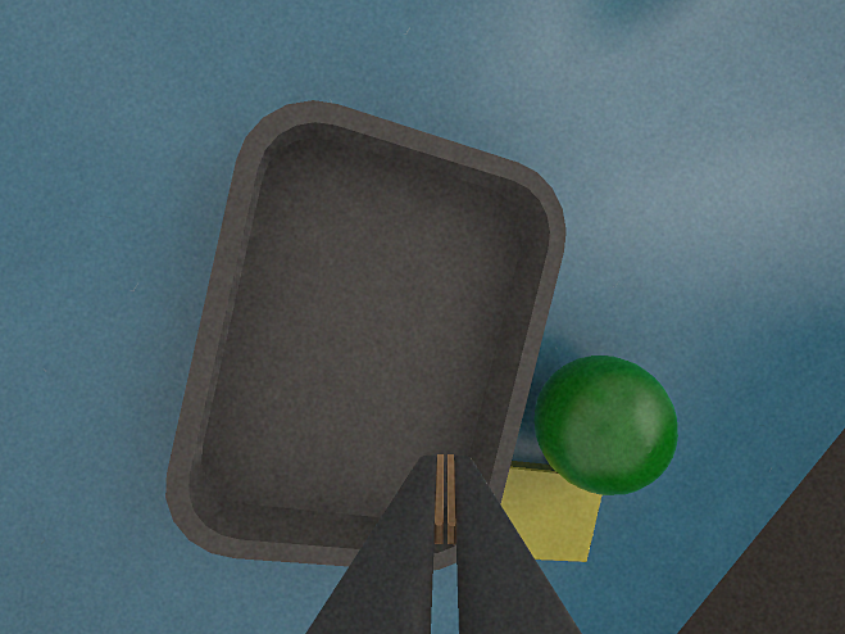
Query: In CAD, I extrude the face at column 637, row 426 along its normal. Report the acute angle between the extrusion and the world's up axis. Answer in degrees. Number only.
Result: 20
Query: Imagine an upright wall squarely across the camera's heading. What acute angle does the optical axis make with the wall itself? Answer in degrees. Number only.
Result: 16
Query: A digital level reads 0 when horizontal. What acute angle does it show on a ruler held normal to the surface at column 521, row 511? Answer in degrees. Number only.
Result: 90
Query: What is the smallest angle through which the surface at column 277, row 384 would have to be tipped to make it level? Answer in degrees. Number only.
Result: 0
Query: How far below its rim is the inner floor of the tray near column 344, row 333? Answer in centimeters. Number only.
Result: 2.9
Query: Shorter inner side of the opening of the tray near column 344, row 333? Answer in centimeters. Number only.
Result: 12.7
